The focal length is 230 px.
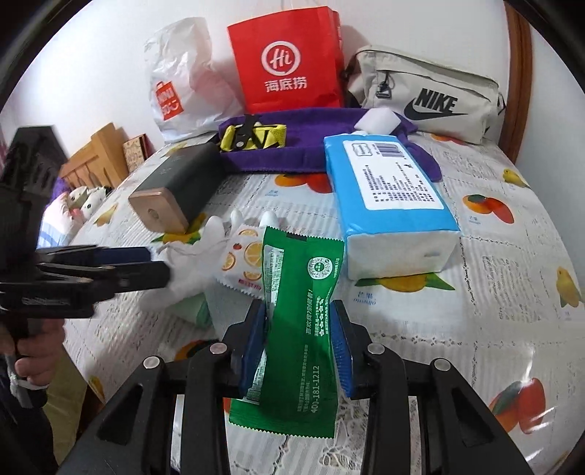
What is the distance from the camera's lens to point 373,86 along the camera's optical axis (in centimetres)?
36.0

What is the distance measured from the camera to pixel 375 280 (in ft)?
0.57

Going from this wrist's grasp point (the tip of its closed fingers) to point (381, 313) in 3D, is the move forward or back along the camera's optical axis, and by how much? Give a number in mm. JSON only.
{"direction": "forward", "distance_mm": 25}

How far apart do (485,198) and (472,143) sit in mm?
241

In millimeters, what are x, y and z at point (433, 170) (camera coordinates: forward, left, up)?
(253, -185, 107)

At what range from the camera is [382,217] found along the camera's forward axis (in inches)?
5.56

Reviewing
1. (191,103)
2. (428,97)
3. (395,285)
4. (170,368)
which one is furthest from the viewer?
(191,103)

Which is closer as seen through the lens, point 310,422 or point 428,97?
point 310,422

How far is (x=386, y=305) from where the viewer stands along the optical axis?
158 millimetres

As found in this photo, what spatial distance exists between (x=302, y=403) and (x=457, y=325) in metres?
0.13

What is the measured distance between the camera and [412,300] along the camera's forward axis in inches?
6.18

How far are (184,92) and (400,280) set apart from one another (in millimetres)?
543

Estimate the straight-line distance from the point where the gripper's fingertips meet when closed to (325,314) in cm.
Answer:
1.6

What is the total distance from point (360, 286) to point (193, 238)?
18.6cm

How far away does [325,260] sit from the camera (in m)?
0.14

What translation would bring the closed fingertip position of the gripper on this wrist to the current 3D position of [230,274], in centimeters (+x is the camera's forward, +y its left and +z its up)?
(4.0, 5.3, 1.6)

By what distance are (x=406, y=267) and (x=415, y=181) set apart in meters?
0.07

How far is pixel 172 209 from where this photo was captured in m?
0.22

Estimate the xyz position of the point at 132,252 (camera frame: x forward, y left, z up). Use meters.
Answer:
(0.167, 0.152, -0.003)

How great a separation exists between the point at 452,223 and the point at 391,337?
93mm

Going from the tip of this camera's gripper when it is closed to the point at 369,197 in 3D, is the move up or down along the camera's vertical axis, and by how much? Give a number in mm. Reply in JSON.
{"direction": "up", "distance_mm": 74}

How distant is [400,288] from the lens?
16.6 centimetres

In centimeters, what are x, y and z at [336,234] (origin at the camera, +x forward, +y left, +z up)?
(21.4, -3.7, 1.4)

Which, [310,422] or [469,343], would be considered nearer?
[310,422]

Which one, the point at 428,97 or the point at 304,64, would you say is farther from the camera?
the point at 304,64

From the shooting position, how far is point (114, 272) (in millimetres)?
103

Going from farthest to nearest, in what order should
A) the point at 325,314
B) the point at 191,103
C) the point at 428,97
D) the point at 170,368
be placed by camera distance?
1. the point at 191,103
2. the point at 428,97
3. the point at 325,314
4. the point at 170,368
